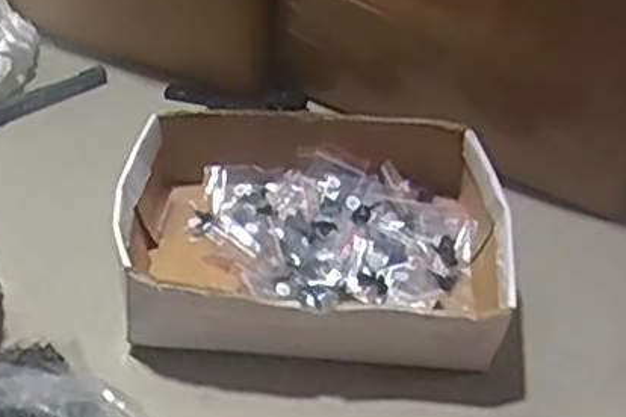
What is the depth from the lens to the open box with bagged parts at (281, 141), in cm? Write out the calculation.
Edges: (112, 222), (514, 250)
True size across the line of sight ≈ 28.2 cm
Size in pixels = √((514 - 112)² + (250 - 222)²) = 403 px
Focal length ≈ 880 px
Depth = focal length × true size / size in pixels = 880 × 28.2 / 403 = 61.6 cm
